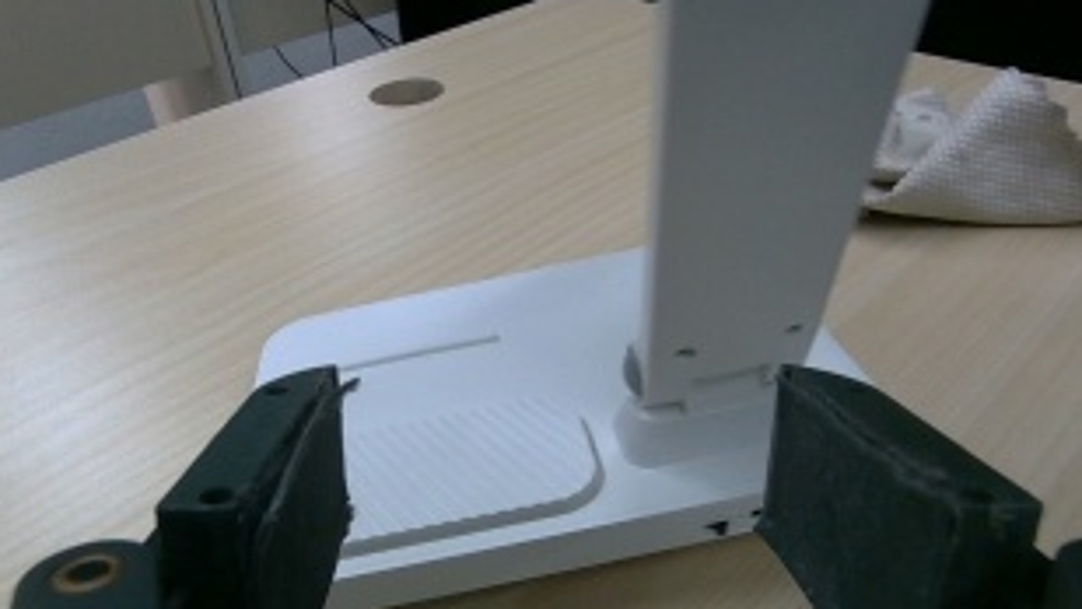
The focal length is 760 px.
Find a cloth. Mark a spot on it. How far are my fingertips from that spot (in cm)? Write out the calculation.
Where the fingertips would meet: pixel (560, 414), depth ≈ 11.4 cm
Cloth: pixel (1003, 162), depth ≈ 30.8 cm
Forward = object depth − fingertip depth = 30.8 − 11.4 = 19.4 cm
Right of the fingertips ≈ 19.7 cm
Down from the fingertips ≈ -9.0 cm
Total distance = √(forward² + right² + down²) = √(19.4² + 19.7² + (-9.0)²) = 29.1 cm
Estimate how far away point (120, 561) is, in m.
0.07
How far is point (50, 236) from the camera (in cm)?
37.8
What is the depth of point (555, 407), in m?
0.22
